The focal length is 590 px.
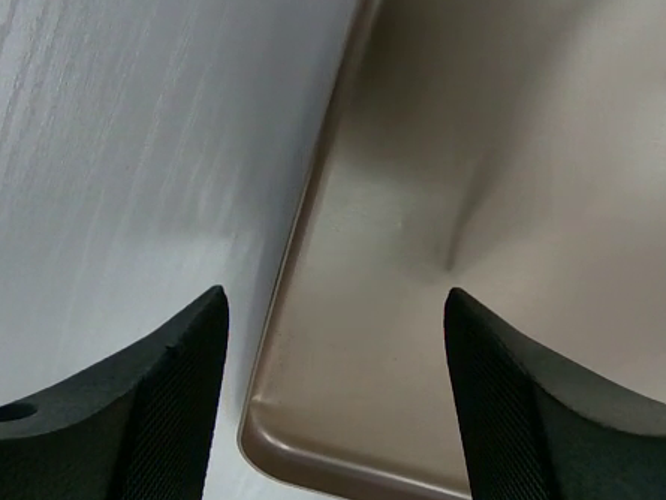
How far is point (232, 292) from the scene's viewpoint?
17.7cm

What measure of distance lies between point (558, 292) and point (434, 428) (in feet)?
0.222

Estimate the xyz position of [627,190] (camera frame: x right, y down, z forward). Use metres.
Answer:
(0.093, -0.019, 0.181)

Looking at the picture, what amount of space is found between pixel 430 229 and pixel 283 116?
0.056 m

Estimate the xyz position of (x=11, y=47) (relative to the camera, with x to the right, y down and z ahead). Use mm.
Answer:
(-75, -47, 137)

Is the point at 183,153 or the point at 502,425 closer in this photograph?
the point at 502,425

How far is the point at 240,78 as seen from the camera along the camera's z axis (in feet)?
0.484

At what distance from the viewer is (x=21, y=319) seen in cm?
17.1

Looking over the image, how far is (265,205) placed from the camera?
0.165m

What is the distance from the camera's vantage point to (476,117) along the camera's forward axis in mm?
162

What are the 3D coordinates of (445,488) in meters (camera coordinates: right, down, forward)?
(0.045, 0.095, 0.234)

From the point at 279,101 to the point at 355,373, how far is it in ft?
0.313

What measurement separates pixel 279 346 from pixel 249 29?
97mm

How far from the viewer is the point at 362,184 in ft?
0.546

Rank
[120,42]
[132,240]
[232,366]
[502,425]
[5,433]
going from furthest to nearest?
[232,366] > [132,240] > [120,42] > [502,425] > [5,433]

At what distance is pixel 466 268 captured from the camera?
18.5 centimetres

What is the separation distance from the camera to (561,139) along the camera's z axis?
0.169m

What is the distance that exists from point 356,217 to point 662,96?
9.7cm

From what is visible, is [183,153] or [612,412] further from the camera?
[183,153]

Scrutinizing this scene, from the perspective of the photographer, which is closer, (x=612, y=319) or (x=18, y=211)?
(x=18, y=211)

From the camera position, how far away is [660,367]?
221 mm

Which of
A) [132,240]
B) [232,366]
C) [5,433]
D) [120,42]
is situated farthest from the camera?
[232,366]

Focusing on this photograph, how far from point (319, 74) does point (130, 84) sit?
0.154 ft
